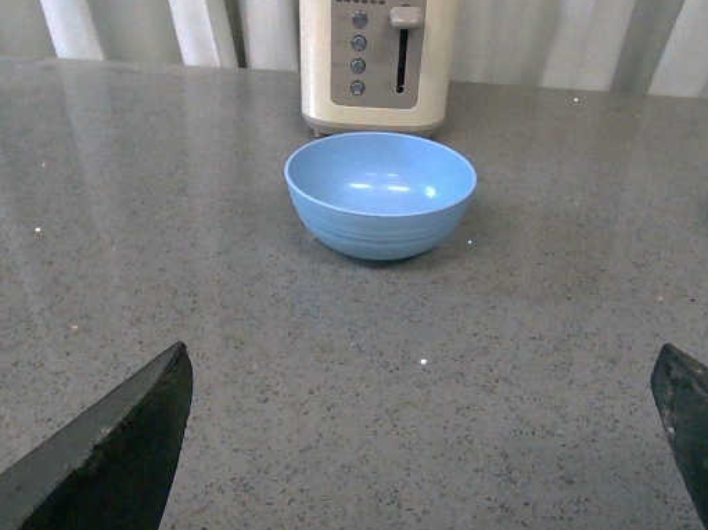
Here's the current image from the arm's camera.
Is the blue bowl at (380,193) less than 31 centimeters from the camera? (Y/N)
N
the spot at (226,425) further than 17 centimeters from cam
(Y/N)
Y
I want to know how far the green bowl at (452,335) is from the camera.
There isn't a green bowl in this view.
